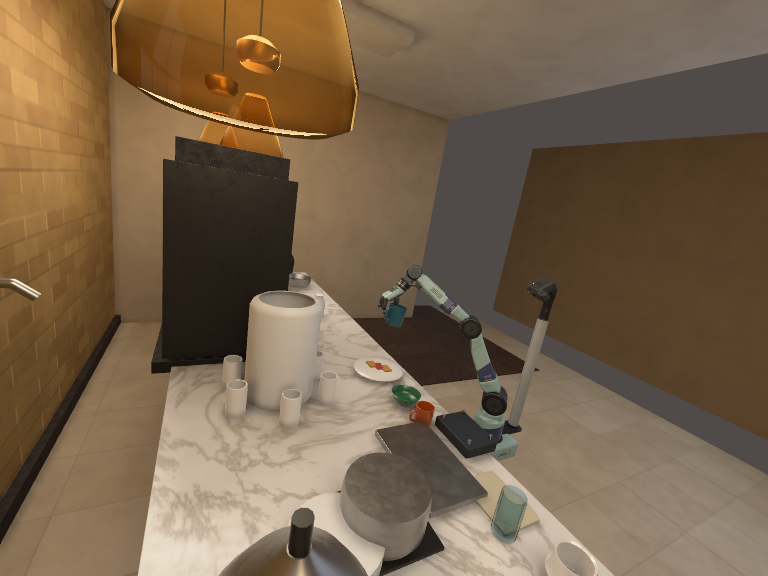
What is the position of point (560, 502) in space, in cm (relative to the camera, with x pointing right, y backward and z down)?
(124.0, -241.0, 150.7)

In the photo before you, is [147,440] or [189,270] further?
[147,440]

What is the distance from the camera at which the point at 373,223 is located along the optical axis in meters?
5.037

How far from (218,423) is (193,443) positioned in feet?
0.403

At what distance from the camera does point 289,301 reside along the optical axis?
1609 mm

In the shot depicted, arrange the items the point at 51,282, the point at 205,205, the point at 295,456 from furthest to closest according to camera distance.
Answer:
the point at 51,282
the point at 205,205
the point at 295,456

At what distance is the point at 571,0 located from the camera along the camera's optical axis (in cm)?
204.2

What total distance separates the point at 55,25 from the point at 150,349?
2.667 meters

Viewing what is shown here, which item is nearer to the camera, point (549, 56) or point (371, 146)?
point (549, 56)

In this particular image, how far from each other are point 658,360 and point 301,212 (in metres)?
5.207

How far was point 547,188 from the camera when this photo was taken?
20.436 feet

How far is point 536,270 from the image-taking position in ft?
20.944

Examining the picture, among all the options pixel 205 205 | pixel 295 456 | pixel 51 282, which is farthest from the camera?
pixel 51 282

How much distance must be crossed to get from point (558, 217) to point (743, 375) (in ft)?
10.632

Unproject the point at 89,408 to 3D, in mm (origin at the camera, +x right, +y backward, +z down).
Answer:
(-2194, -2556, 898)

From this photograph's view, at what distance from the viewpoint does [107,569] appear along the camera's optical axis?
1579 millimetres

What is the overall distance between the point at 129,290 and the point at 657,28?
205.74 inches

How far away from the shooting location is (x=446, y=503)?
43.03 inches

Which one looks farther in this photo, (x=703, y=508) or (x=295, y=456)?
(x=703, y=508)

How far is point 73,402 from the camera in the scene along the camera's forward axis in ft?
8.237

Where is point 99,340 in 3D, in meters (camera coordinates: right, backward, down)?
(-2.755, -3.323, 0.508)

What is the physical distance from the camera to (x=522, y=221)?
669.3 centimetres

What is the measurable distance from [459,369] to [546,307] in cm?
269.3
